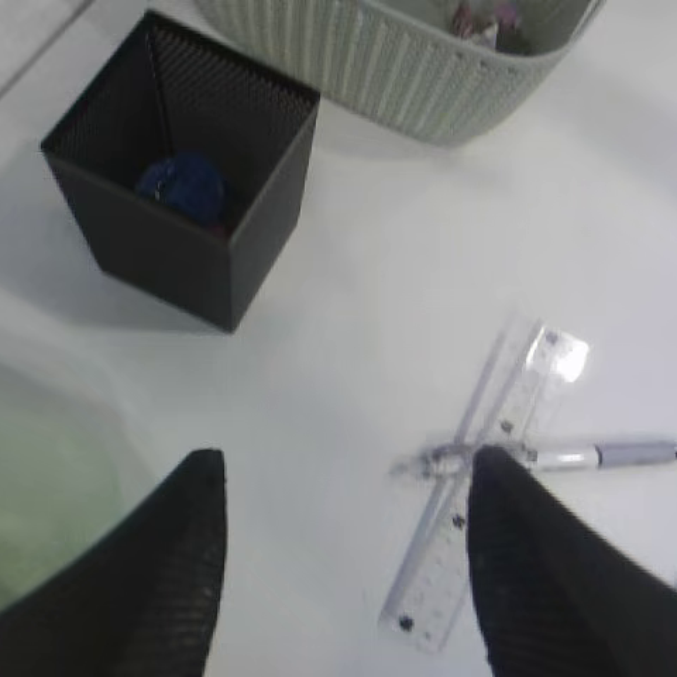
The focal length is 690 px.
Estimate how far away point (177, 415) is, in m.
0.32
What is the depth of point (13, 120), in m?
0.35
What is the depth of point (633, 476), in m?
0.34
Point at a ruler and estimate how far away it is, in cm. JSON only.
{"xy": [535, 360], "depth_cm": 35.0}
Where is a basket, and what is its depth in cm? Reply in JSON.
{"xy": [389, 64], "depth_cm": 32.2}
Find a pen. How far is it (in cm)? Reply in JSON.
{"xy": [604, 454], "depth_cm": 33.0}
